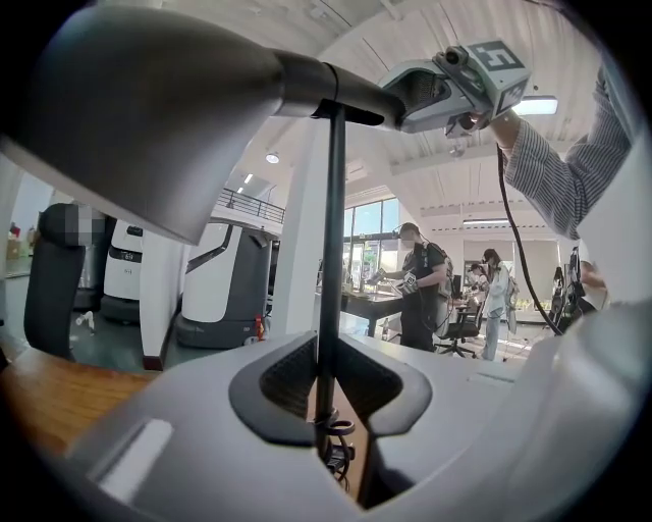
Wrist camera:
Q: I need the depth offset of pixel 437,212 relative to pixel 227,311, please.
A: 2.30 m
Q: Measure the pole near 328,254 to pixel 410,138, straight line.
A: 2.54 m
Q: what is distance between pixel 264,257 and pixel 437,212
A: 4.10 m
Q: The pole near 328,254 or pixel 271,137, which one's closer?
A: The pole near 328,254
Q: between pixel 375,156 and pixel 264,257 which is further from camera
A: Pixel 375,156
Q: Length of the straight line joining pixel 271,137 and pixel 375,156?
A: 4.86 m
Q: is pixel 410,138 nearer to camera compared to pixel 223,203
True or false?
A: True
